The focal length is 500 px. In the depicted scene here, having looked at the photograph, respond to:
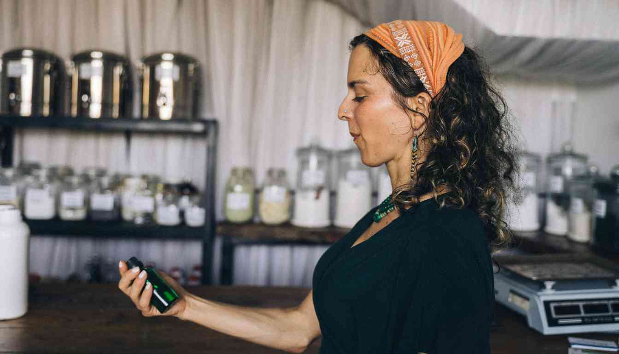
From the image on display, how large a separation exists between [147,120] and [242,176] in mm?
491

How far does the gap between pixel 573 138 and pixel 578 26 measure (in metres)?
0.94

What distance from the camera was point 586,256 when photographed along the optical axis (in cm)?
152

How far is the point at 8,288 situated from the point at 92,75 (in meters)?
1.14

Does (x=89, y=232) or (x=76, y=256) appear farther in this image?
(x=76, y=256)

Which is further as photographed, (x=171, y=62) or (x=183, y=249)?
(x=183, y=249)

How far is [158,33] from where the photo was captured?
7.94ft

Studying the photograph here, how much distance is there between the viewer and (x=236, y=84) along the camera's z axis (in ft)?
8.04

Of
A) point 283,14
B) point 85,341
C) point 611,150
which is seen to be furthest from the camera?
point 283,14

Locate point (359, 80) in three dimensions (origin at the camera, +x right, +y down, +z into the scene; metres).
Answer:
(0.09, -0.18, 0.92)

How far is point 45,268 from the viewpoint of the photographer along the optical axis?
8.13 ft

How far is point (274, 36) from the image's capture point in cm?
244

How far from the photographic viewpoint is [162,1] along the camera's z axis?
241cm

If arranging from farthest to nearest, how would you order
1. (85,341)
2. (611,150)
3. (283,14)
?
(283,14)
(611,150)
(85,341)

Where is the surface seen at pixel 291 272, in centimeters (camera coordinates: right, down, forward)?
(-9, 48, 254)

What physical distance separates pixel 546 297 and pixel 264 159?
154 cm

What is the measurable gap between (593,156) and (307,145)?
128 centimetres

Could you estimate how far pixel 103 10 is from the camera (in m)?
2.41

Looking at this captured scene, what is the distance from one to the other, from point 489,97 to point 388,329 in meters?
0.46

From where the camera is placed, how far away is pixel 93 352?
3.58ft

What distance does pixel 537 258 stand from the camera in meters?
1.52

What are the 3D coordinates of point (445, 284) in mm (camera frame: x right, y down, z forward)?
(195, 154, 723)

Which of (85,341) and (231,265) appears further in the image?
(231,265)
